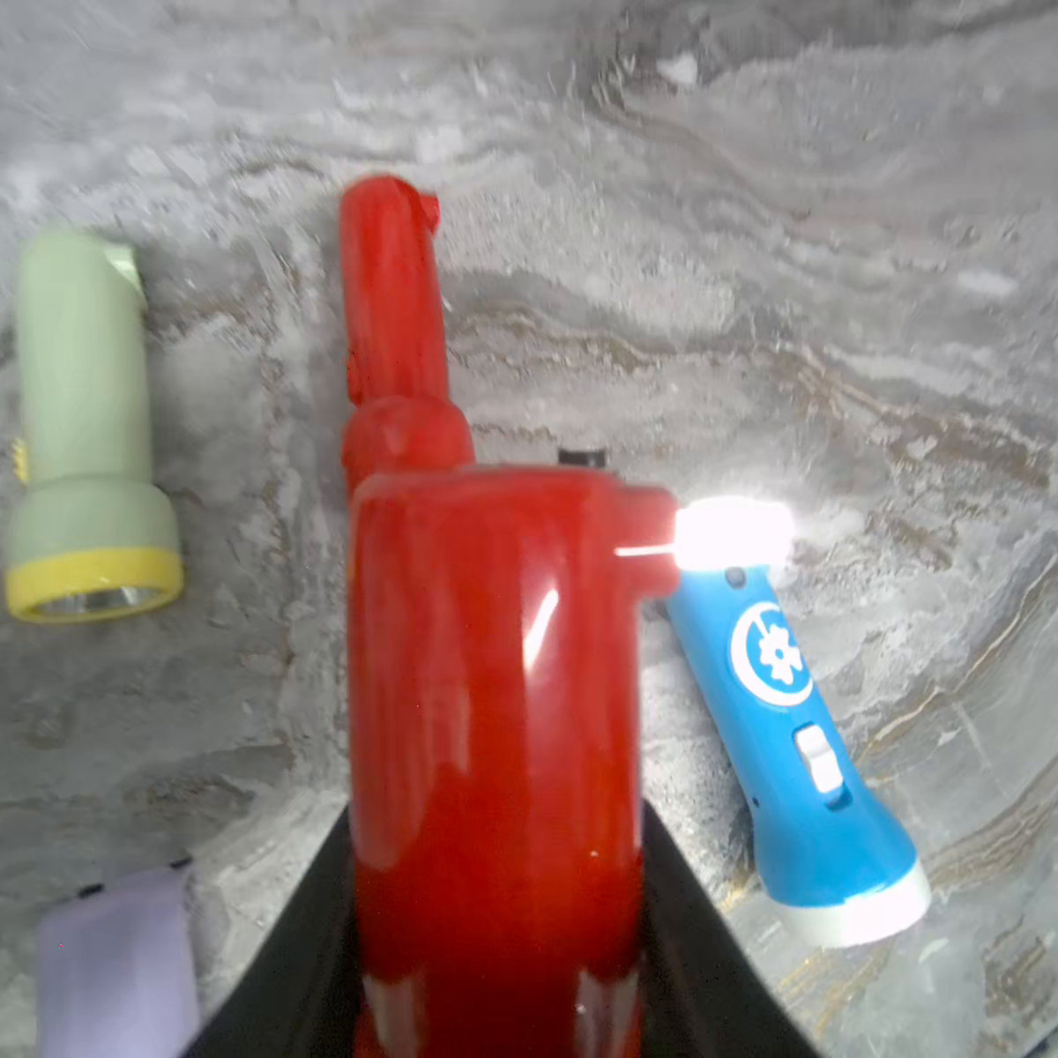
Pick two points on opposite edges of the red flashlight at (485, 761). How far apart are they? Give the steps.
Physical size ≈ 3.4 cm
Endpoints: (350, 761), (639, 761)
Apparent size = 639 - 350 = 289 px
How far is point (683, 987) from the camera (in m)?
0.063
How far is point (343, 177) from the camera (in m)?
0.247
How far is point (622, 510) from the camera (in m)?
0.069
